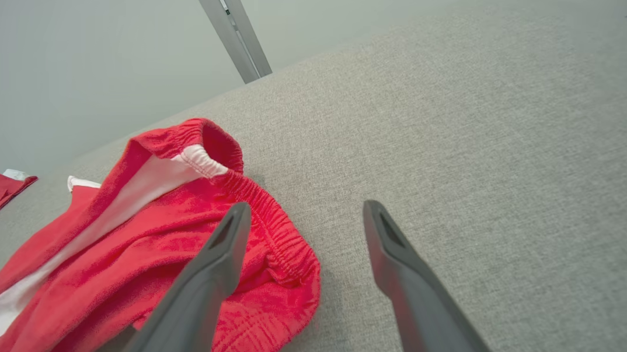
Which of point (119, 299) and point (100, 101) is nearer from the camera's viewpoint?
point (119, 299)

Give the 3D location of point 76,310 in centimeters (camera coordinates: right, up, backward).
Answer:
(-11.7, -6.7, -12.9)

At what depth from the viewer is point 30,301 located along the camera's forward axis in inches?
6.65

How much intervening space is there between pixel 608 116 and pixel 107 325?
31.0 cm

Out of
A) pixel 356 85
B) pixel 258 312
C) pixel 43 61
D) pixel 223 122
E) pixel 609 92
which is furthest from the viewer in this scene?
pixel 43 61

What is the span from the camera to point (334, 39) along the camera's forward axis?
0.67m

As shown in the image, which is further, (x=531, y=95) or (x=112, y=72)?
(x=112, y=72)

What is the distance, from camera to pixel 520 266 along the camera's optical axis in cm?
13.8

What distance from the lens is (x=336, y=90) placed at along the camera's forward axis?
0.29 m

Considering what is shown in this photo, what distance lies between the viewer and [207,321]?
2.66 inches

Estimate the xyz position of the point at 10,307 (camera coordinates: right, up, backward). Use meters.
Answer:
(-0.212, -0.092, -0.176)

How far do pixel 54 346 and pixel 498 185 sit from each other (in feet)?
0.88

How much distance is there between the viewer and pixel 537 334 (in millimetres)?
120

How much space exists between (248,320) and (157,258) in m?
0.06

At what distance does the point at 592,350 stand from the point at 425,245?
0.07 meters

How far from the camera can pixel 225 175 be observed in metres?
0.17

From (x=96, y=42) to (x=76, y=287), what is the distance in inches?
25.91

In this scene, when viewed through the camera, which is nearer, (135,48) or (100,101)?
(135,48)

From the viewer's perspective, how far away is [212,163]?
164mm

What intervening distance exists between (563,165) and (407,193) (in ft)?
0.28

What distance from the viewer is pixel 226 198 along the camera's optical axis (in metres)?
0.18

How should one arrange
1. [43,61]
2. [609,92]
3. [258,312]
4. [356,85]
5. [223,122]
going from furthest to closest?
[43,61] > [223,122] > [356,85] > [609,92] > [258,312]

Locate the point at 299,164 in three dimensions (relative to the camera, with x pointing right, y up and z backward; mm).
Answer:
(-11, 9, -228)
